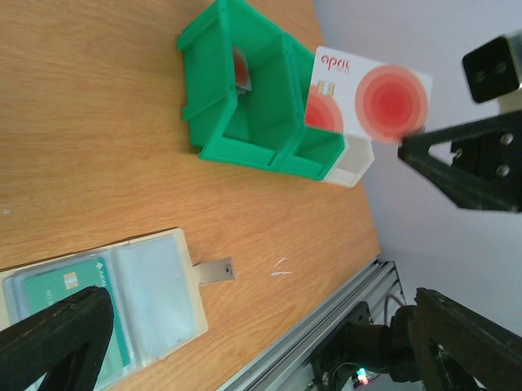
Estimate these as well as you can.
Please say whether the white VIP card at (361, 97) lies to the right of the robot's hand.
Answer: yep
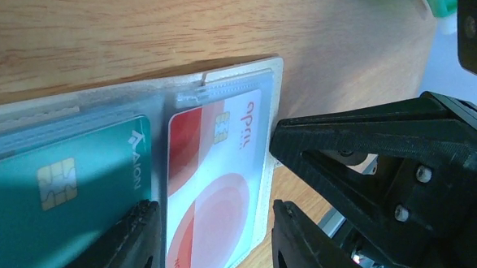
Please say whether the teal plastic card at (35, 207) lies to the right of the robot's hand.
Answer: nope
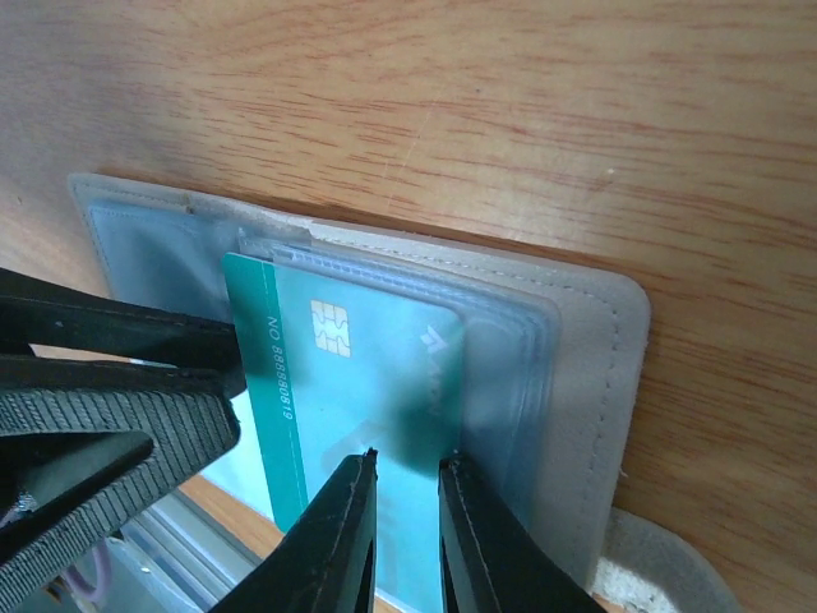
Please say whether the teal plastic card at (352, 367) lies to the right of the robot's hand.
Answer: nope
